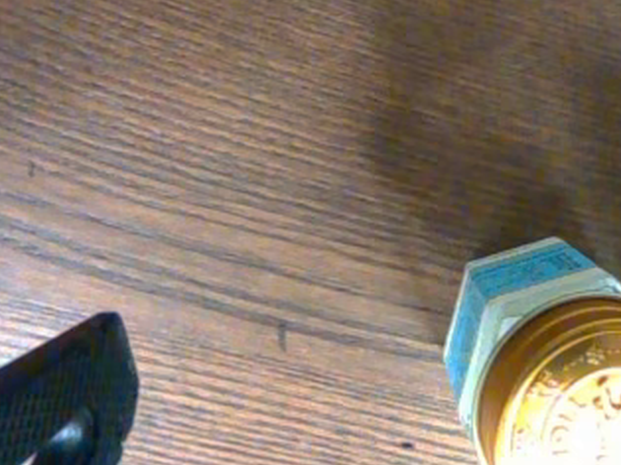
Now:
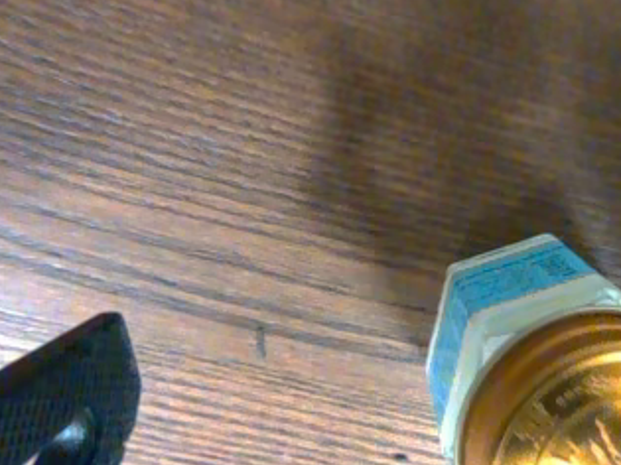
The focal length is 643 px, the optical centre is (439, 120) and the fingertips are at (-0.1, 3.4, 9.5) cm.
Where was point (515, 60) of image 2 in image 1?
[510, 84]
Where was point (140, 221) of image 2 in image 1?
[175, 227]
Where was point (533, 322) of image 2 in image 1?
[542, 304]
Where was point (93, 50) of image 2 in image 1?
[137, 75]
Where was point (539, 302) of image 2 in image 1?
[547, 289]
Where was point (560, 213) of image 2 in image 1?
[551, 222]
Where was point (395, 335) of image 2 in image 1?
[403, 332]
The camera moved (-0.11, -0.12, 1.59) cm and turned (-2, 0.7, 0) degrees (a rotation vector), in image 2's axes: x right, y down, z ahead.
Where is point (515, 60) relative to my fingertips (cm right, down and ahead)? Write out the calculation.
Same point in image 1: (510, 84)
Lens distortion: small
Corrected for the turn = (510, 84) rotated by (2, -0.7, 0) degrees = (502, 61)
Shift in x = 502 - 515 = -13 px
Pixels from centre = 502 - 439 = 63 px
Depth = (focal length * move right - pixels from centre * move ahead) / shift = (643 * (-0.11) - 63 * 1.59) / (-13) = (-70.73 - 100.17) / (-13) = -170.9 / (-13) = 13.1 cm
Right of the camera = (x - centre x) * depth / focal length = (515 - 439) * 13.1 / 643 = 1.5 cm
Down from the camera = (y - centre y) * depth / focal length = (60 - 120) * 13.1 / 643 = -1.2 cm
From the fingertips = (right, down, depth) - fingertips = (1.5, -1.2, 13.1) - (-0.1, 3.4, 9.5) = (1.6, -4.6, 3.6) cm
Is that point where the fingertips would close? no
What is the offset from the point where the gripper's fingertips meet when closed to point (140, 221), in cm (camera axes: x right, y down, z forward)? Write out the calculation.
Same point in image 1: (175, 227)
Lens distortion: small
Corrected for the turn = (175, 227) rotated by (2, -0.7, 0) degrees = (167, 205)
Shift in x = 167 - 140 = 27 px
Pixels from centre = 167 - 439 = -272 px
Depth = (focal length * move right - pixels from centre * move ahead) / shift = (643 * (-0.11) - (-272) * 1.59) / 27 = (-70.73 - (-432.48)) / 27 = 361.75 / 27 = 13.4 cm
Right of the camera = (x - centre x) * depth / focal length = (140 - 439) * 13.4 / 643 = -6.2 cm
Down from the camera = (y - centre y) * depth / focal length = (221 - 120) * 13.4 / 643 = 2.1 cm
From the fingertips = (right, down, depth) - fingertips = (-6.2, 2.1, 13.4) - (-0.1, 3.4, 9.5) = (-6.1, -1.3, 3.9) cm
Is that point where the fingertips would close? no
